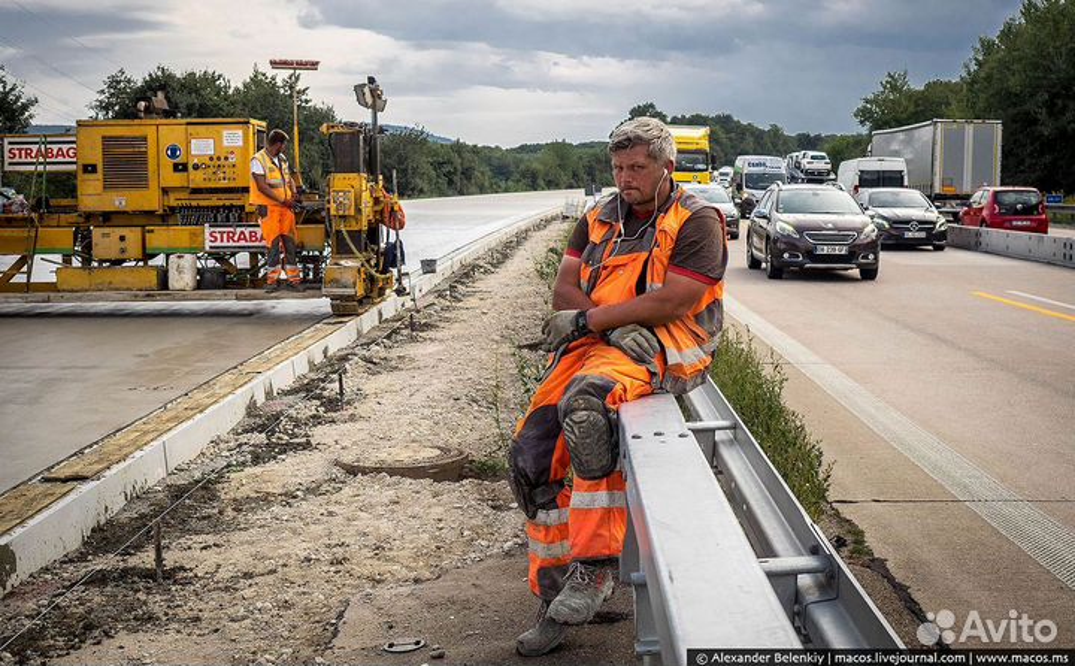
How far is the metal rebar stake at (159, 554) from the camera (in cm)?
580.5
